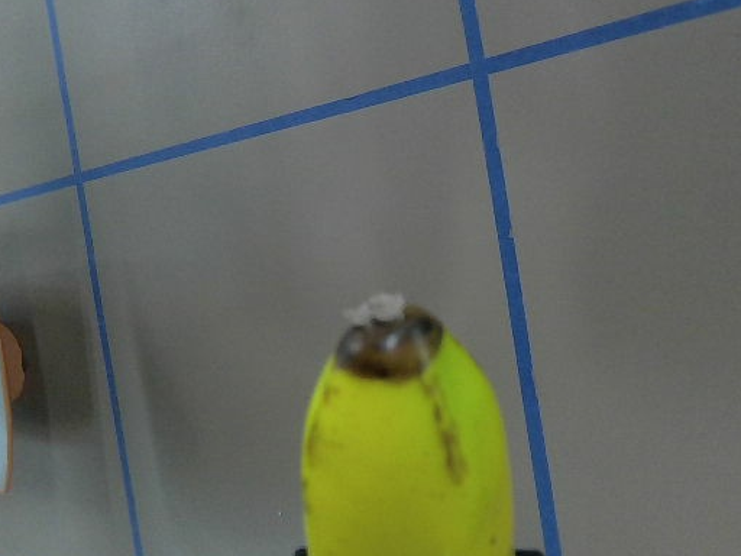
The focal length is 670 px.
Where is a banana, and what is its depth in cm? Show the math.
Pixel: (407, 472)
Endpoints: (304, 432), (504, 432)
Size in the image = 504 - 304 = 200 px
Actual size: about 3.4 cm
Depth = focal length * actual size / size in the image = 670 * 3.4 / 200 = 11.4 cm
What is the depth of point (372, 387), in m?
0.105
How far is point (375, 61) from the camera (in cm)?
44.9
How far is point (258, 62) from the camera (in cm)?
50.0
